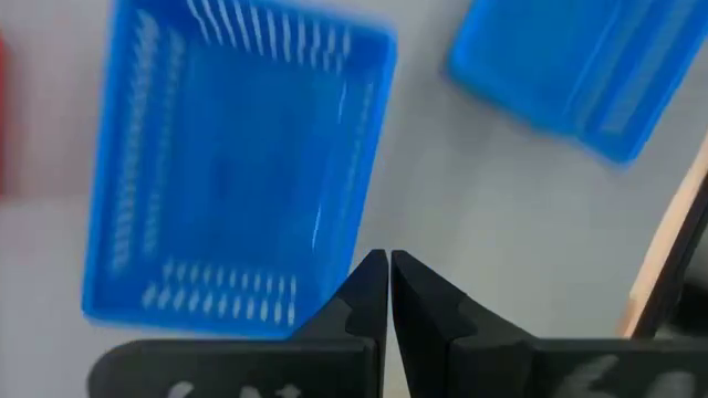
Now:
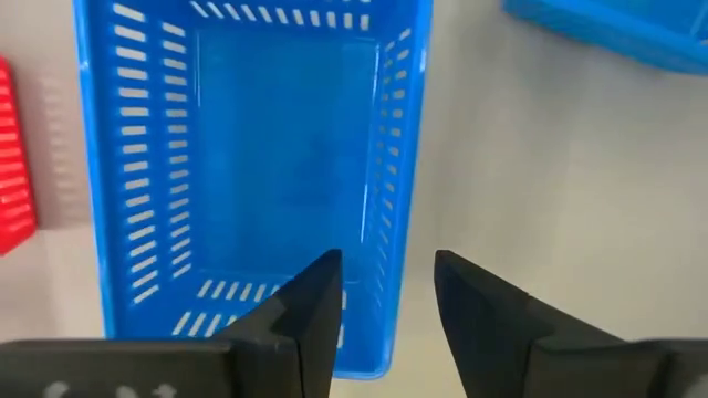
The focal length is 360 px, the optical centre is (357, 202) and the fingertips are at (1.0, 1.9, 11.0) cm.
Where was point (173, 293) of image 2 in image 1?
[140, 272]
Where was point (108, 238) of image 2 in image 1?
[102, 220]
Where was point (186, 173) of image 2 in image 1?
[164, 163]
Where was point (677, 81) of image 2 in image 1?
[557, 145]
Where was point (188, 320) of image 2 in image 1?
[154, 295]
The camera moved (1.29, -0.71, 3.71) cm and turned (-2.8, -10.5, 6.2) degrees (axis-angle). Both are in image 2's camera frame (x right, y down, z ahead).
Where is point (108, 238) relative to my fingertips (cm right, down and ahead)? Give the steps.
Same point in image 1: (102, 220)
Lens distortion: small
Without the rotation = (102, 220) rotated by (2.8, 10.5, -6.2) degrees = (193, 223)
Disparity in x = 193 - 108 = 85 px
Pixels from centre = 193 - 357 = -164 px
Depth = (focal length * move right - pixels from centre * move ahead) / disparity = (360 * 1.29 - (-164) * 3.71) / 85 = (464.4 - (-608.44)) / 85 = 1072.84 / 85 = 12.6 cm
Right of the camera = (x - centre x) * depth / focal length = (108 - 357) * 12.6 / 360 = -8.7 cm
Down from the camera = (y - centre y) * depth / focal length = (238 - 202) * 12.6 / 360 = 1.3 cm
From the fingertips = (right, down, depth) - fingertips = (-8.7, 1.3, 12.6) - (1.0, 1.9, 11.0) = (-9.7, -0.6, 1.6) cm
Is that point where the fingertips would close? no
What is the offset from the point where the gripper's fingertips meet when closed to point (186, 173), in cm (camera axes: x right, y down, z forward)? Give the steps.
Same point in image 1: (164, 163)
Lens distortion: small
Without the rotation = (164, 163) rotated by (2.8, 10.5, -6.2) degrees = (238, 165)
Disparity in x = 238 - 186 = 52 px
Pixels from centre = 238 - 357 = -119 px
Depth = (focal length * move right - pixels from centre * move ahead) / disparity = (360 * 1.29 - (-119) * 3.71) / 52 = (464.4 - (-441.49)) / 52 = 905.89 / 52 = 17.4 cm
Right of the camera = (x - centre x) * depth / focal length = (186 - 357) * 17.4 / 360 = -8.3 cm
Down from the camera = (y - centre y) * depth / focal length = (173 - 202) * 17.4 / 360 = -1.4 cm
From the fingertips = (right, down, depth) - fingertips = (-8.3, -1.4, 17.4) - (1.0, 1.9, 11.0) = (-9.3, -3.3, 6.4) cm
Is that point where the fingertips would close? no
